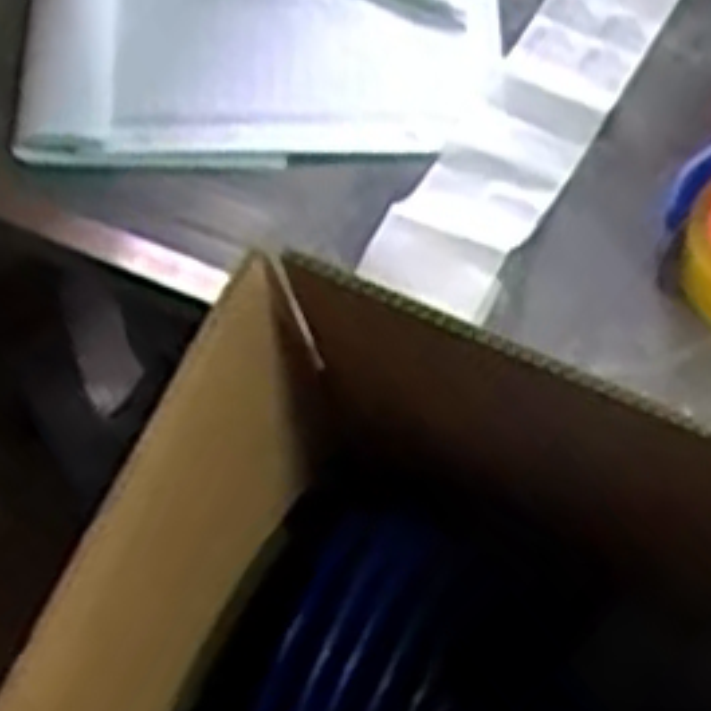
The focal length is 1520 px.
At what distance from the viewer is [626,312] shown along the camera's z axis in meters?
1.01

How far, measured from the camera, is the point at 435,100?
1071 mm

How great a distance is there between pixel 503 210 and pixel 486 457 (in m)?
0.22

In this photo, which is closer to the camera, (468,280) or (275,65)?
(468,280)

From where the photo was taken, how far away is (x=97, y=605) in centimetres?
73.3

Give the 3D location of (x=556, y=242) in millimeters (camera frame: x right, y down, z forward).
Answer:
(134, -74, 1019)

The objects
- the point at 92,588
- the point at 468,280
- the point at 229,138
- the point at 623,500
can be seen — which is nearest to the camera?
the point at 92,588

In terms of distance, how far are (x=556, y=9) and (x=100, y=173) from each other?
356 mm

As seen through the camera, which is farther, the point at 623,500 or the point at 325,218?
the point at 325,218

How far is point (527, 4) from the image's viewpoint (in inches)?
44.90

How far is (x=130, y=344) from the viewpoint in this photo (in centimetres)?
120.1

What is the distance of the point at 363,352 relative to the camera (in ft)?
3.08

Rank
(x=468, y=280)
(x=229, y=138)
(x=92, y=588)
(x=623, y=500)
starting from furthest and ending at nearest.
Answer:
(x=229, y=138), (x=468, y=280), (x=623, y=500), (x=92, y=588)

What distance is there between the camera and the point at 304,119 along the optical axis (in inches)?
42.04

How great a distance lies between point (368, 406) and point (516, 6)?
1.130 feet

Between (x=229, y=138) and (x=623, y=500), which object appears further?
(x=229, y=138)

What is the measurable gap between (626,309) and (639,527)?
19.9 centimetres

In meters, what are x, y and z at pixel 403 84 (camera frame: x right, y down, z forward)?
(0.034, -0.187, 1.080)

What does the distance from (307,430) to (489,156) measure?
23.0 centimetres

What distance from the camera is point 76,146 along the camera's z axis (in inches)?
41.23

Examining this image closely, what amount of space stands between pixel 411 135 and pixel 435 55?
3.11 inches

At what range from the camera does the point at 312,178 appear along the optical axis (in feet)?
3.42

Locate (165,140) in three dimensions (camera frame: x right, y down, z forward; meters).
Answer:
(-0.129, -0.144, 1.055)
